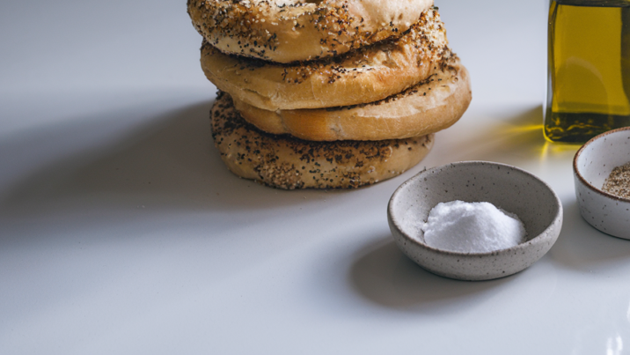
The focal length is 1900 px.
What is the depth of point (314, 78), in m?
0.867
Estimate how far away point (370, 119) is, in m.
0.881
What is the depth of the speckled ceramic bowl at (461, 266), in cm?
84.7
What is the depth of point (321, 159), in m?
0.889
